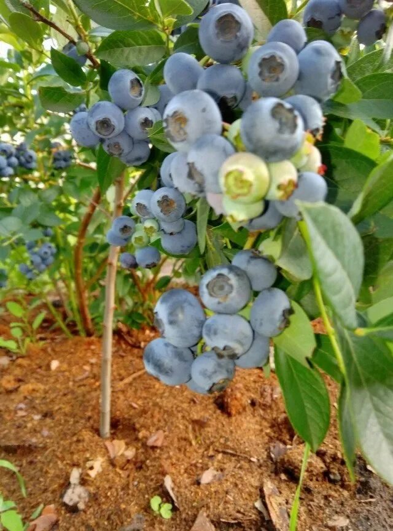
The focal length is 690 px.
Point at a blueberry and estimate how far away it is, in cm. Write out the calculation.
Location: (272, 129)
Edge pixels: (248, 108), (296, 150)
Apparent size = √((296 - 248)² + (150 - 108)²) = 64 px
Actual size ≈ 1.7 cm
Distance = focal length × actual size / apparent size = 690 × 1.7 / 64 = 18.3 cm
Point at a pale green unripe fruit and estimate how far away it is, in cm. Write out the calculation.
Location: (244, 178)
Edge pixels: (226, 159), (263, 197)
Apparent size = √((263 - 226)² + (197 - 159)²) = 53 px
Actual size ≈ 1.4 cm
Distance = focal length × actual size / apparent size = 690 × 1.4 / 53 = 18.2 cm
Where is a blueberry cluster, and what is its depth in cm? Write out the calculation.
Location: (220, 330)
Edge pixels: (156, 377), (276, 275)
Apparent size = √((276 - 156)² + (377 - 275)²) = 157 px
Actual size ≈ 5.4 cm
Distance = focal length × actual size / apparent size = 690 × 5.4 / 157 = 23.7 cm
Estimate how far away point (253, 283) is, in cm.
23.1
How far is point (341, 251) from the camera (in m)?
0.179
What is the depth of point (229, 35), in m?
0.222
